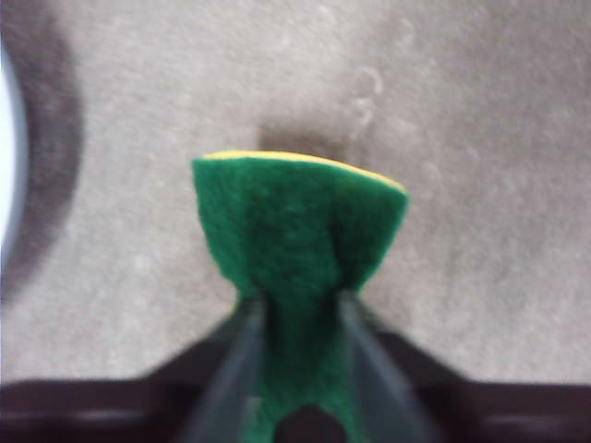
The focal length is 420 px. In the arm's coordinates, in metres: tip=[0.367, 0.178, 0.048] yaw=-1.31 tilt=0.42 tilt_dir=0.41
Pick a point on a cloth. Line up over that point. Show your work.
Cloth: pixel (296, 222)
Where the gripper would land: (302, 300)
Error right in the image ≈ -0.002 m
Error up in the image ≈ 0.024 m
Image right, in the arm's axes = (cos(yaw), sin(yaw)) = (cos(-1.31), sin(-1.31)) = (0.258, -0.966)
Image up, in the arm's axes = (-sin(yaw), cos(yaw)) = (0.966, 0.258)
Move = error right × image right + error up × image up = -0.002 × (0.258, -0.966) + 0.024 × (0.966, 0.258) = (0.023, 0.008) m
Target = tip + move = (0.367, 0.178) + (0.023, 0.008) = (0.390, 0.186) m
Length of the move = √(0.023² + 0.008²) = 0.024 m
Lined up to begin with (within 0.02 m)? 0.024 ≥ 0.02, so no
